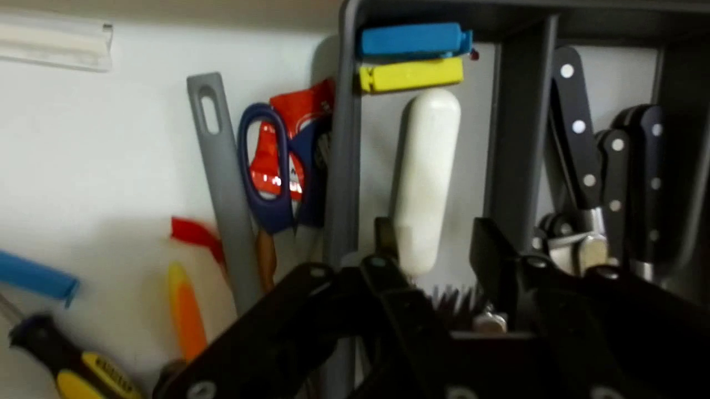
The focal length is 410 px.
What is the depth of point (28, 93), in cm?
23.7
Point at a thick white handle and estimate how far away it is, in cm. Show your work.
Location: (429, 167)
Endpoints: (409, 275), (439, 88)
Size in the image = √((439 − 409)² + (275 − 88)²) = 189 px
Actual size ≈ 11.3 cm
Depth = focal length × actual size / size in the image = 410 × 11.3 / 189 = 24.5 cm
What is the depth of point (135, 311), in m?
0.266
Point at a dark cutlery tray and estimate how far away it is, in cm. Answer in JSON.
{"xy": [341, 183], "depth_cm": 21.6}
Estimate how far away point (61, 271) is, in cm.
25.7
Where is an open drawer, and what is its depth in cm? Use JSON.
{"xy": [121, 154], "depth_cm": 24.8}
